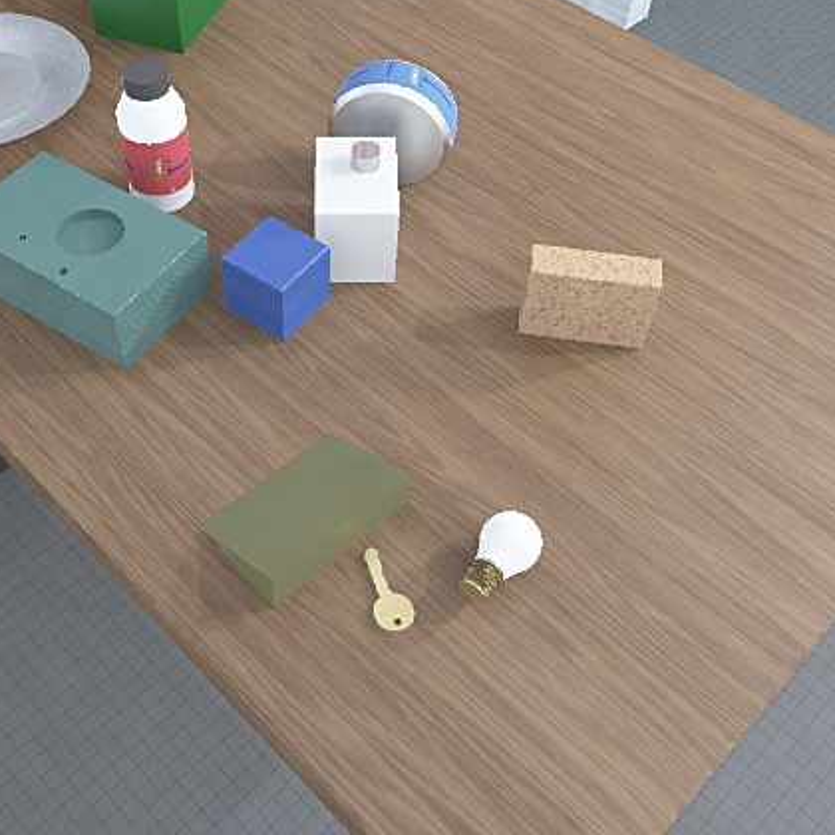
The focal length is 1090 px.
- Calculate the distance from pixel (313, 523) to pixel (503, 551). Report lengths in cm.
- About 9.8 cm
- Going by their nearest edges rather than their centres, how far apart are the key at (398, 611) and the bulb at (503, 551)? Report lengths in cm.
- About 2.6 cm
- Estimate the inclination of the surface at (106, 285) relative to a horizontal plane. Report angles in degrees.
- About 0 degrees
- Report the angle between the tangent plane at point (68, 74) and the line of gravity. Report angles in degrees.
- About 79 degrees
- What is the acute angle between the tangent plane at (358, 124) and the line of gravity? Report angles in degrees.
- About 0 degrees
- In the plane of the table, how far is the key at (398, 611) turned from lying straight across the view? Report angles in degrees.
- About 70 degrees
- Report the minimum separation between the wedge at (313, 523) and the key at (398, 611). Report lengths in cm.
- About 0.8 cm
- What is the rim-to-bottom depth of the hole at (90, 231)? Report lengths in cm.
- About 0.8 cm
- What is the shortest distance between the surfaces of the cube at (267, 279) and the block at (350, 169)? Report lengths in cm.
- About 0.7 cm
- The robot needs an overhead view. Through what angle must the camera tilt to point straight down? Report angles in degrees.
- About 37 degrees
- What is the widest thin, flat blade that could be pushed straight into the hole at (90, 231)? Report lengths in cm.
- About 4.2 cm
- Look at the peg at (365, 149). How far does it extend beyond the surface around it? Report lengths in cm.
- About 1.2 cm
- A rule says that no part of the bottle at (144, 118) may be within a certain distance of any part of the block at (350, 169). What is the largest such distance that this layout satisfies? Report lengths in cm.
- About 8.7 cm
